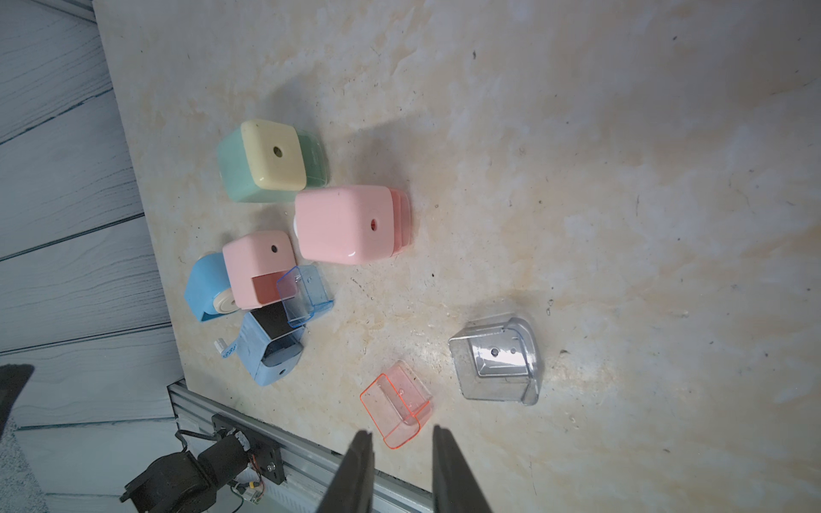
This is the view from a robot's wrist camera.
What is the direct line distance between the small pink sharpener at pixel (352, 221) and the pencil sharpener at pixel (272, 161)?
10 cm.

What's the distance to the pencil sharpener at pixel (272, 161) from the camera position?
24 cm.

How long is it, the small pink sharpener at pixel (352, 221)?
10 cm.

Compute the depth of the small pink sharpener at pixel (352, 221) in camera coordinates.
20 cm.

